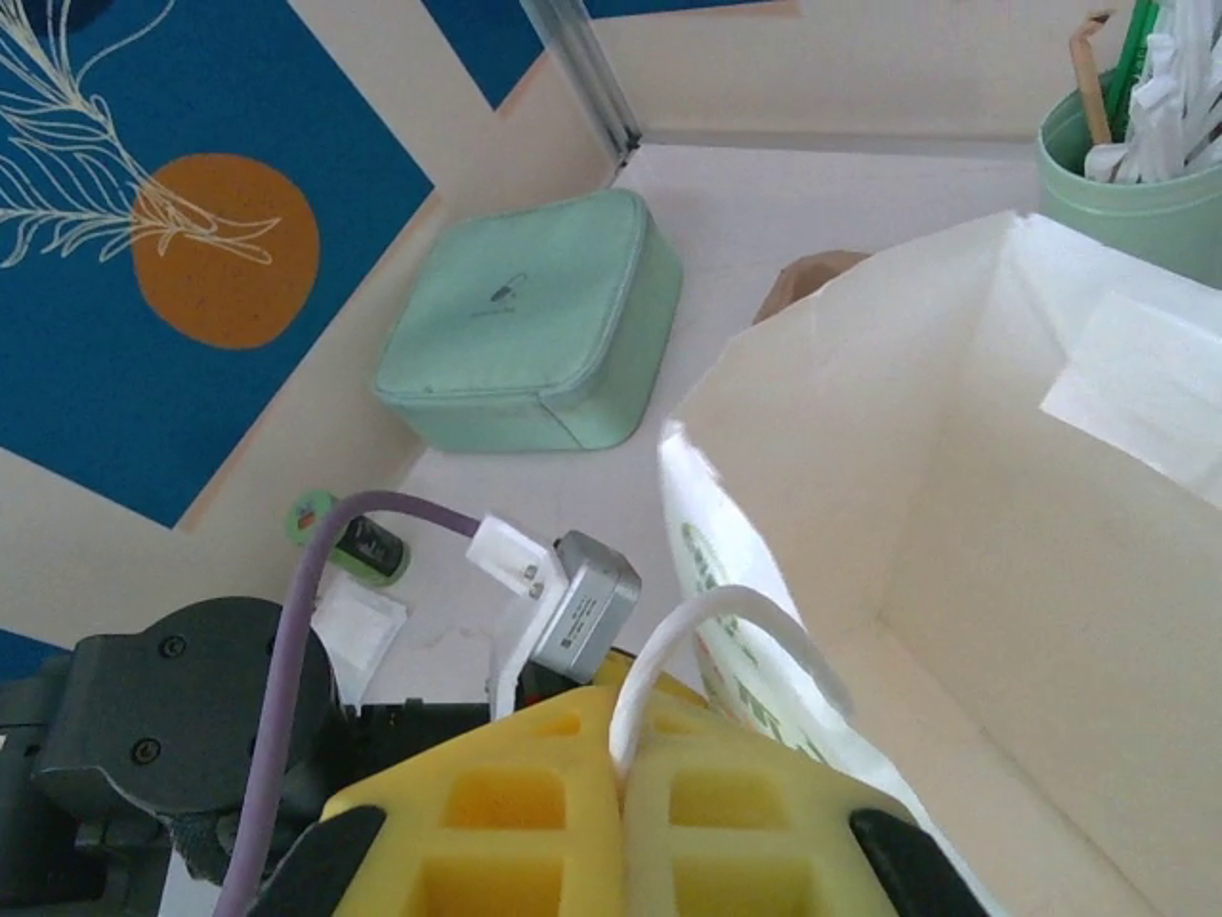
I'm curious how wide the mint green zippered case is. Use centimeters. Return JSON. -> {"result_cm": 26.7}
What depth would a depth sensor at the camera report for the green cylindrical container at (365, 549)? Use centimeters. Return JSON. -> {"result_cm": 64.6}
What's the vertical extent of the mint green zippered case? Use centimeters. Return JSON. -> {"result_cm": 9.2}
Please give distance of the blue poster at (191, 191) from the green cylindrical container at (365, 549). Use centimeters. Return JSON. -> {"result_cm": 32.1}
